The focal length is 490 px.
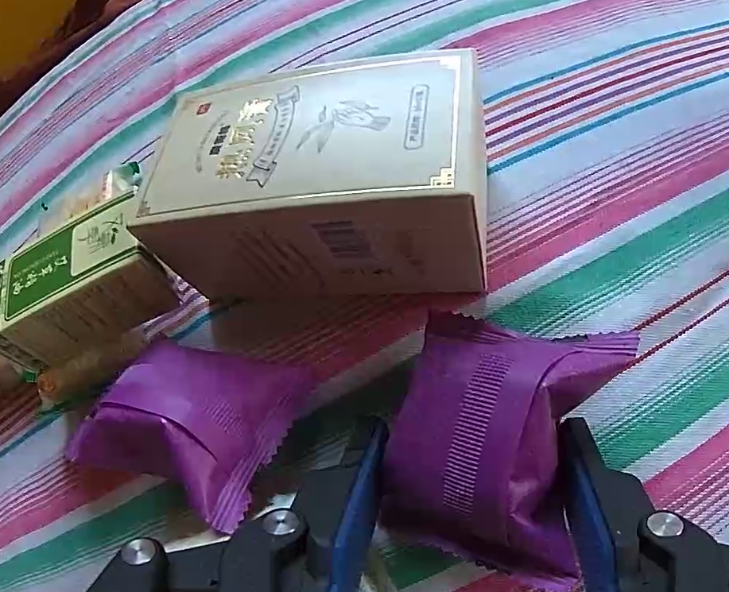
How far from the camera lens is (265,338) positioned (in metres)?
0.156

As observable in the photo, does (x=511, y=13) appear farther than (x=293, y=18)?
No

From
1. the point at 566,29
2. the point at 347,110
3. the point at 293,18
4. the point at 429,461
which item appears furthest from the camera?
the point at 293,18

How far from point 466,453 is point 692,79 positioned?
6.83 inches

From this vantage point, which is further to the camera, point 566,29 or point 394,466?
point 566,29

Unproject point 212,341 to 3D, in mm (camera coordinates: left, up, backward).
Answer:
(52, -15, -161)

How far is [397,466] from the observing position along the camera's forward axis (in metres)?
0.102

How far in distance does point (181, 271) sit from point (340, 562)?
0.105 metres

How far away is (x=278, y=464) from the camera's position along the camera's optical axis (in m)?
0.138

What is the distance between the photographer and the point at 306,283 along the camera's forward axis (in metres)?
0.147

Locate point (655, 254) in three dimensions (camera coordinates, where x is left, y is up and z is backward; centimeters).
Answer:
(-8.7, 1.3, -12.9)

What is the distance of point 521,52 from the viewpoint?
177 millimetres

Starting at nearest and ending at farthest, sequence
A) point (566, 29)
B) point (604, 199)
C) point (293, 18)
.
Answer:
point (604, 199) → point (566, 29) → point (293, 18)

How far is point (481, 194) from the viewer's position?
115 millimetres

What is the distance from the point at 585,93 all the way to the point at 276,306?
0.449 ft

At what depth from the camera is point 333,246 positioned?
4.93 inches

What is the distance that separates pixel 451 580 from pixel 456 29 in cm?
21.0

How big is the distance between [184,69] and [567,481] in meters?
0.259

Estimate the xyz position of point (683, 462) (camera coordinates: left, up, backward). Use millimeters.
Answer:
(-83, -45, -104)

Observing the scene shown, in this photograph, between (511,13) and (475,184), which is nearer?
(475,184)

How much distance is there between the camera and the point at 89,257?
13.3 cm

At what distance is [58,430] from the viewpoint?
16.8 cm

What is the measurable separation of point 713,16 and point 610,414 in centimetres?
20.3
